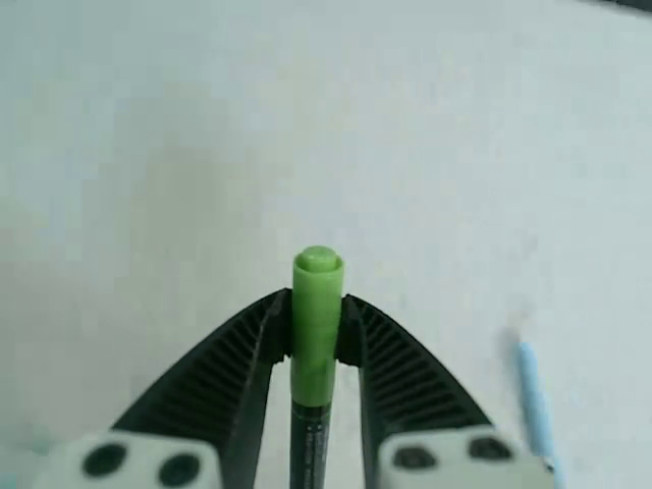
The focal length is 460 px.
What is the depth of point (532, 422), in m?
0.29
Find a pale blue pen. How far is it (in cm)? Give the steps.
Location: (533, 401)
Edge pixels: (523, 416), (547, 410)
Size in pixels = √((547 - 523)² + (416 - 410)²) = 25 px
True size ≈ 1.5 cm
Depth = focal length · true size / size in pixels = 460 · 1.5 / 25 = 27.6 cm
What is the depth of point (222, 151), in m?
0.33
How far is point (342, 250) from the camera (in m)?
0.32
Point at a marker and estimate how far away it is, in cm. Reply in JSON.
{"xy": [318, 279], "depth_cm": 12.0}
